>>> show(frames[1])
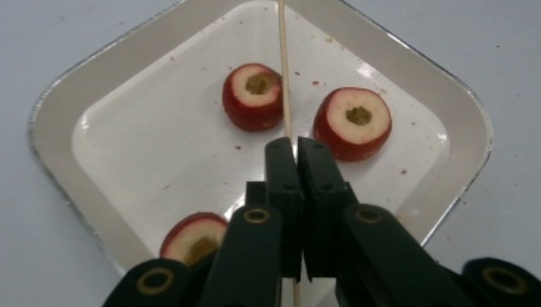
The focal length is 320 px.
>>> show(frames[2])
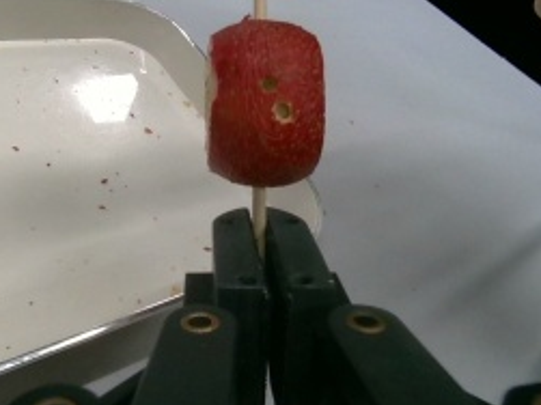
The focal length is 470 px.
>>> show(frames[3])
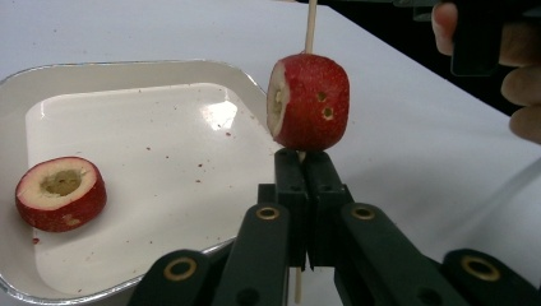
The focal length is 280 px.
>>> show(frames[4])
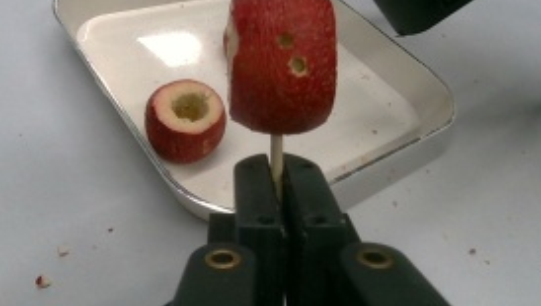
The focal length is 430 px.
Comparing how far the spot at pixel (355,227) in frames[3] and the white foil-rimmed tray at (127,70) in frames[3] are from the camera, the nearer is the spot at pixel (355,227) in frames[3].
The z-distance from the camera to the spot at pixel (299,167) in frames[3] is 8 centimetres.
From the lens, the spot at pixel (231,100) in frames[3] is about 22 centimetres away.
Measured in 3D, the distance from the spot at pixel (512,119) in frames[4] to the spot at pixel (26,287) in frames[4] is 25 centimetres.
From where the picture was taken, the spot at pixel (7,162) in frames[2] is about 14 centimetres away.
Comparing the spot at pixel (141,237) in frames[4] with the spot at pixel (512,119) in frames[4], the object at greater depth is the spot at pixel (512,119) in frames[4].
